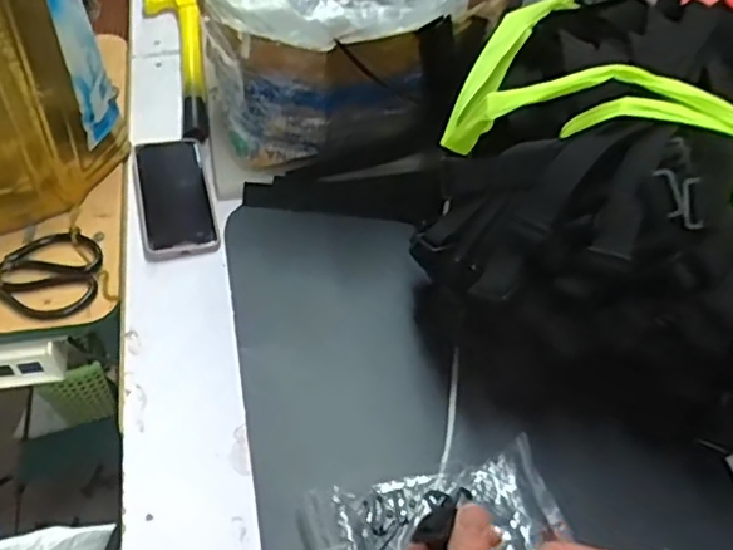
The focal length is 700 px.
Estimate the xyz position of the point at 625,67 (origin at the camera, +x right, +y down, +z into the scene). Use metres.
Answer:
(0.187, -0.151, 0.549)

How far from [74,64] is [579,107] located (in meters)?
0.448

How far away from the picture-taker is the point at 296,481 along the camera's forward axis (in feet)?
1.835

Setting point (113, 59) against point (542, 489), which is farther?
point (113, 59)

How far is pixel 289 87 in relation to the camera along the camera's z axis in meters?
0.658

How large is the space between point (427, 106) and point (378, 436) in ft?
1.037

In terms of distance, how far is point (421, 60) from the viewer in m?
0.666

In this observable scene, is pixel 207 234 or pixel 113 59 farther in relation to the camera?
pixel 113 59

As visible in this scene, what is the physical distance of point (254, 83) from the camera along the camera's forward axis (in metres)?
0.667

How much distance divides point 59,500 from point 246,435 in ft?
2.852

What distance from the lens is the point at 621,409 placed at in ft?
1.881

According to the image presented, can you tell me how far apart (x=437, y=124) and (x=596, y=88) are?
0.551 feet

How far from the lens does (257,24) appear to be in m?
0.650

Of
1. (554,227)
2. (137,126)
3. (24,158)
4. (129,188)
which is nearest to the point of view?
(554,227)

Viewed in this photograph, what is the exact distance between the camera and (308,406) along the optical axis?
0.603m

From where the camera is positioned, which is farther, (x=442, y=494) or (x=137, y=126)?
(x=137, y=126)

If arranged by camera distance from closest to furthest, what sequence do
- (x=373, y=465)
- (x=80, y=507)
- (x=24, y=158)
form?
1. (x=373, y=465)
2. (x=24, y=158)
3. (x=80, y=507)

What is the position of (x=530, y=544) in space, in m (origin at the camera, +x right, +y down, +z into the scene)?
(0.121, 0.203, 0.533)

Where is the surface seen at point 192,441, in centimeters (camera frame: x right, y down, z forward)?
(-14.9, 14.2, 57.6)

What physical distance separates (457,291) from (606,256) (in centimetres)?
11.7

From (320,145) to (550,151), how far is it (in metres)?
0.250

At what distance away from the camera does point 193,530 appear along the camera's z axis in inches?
20.81

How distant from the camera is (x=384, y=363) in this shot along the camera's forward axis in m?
0.642
